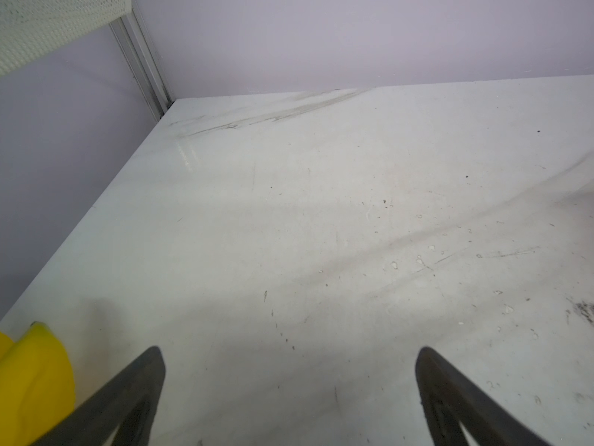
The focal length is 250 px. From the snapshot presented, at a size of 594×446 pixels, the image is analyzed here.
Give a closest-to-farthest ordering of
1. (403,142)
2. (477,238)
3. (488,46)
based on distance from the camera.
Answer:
(477,238) < (403,142) < (488,46)

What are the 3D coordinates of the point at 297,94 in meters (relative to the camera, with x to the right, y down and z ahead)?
(0.001, -0.182, 0.379)

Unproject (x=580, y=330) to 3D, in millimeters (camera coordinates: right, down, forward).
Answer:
(165, 59, 150)

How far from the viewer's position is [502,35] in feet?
1.079

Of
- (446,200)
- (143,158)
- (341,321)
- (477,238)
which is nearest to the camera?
(341,321)

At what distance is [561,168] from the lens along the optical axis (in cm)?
23.2

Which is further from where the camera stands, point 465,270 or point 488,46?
point 488,46

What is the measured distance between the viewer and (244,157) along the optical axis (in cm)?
29.0

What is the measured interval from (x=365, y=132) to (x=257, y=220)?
6.60 inches

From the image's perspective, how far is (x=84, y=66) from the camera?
0.290 meters

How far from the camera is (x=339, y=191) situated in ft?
0.791

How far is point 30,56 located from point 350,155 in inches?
9.99

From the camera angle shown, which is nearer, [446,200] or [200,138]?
[446,200]

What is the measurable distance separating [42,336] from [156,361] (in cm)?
9.5

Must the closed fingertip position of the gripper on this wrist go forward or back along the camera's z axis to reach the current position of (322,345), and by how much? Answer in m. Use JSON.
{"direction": "forward", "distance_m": 0.063}

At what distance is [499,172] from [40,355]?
13.83 inches

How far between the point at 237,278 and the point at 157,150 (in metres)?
0.224

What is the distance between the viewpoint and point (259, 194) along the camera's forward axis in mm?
249

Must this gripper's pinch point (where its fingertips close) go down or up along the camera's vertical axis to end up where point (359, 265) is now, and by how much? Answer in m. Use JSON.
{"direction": "up", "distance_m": 0.020}

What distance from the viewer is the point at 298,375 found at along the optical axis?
14.9 centimetres

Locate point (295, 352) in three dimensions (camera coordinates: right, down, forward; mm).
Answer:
(-1, 75, 157)

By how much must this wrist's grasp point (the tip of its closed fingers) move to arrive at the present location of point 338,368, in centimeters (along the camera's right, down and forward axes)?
(2.7, 3.0, 5.5)

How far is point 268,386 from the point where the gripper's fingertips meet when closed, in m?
0.067

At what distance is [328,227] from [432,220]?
0.280 feet

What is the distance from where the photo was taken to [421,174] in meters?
0.244

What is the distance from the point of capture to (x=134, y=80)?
36.0 cm

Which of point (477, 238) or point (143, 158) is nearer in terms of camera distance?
point (477, 238)
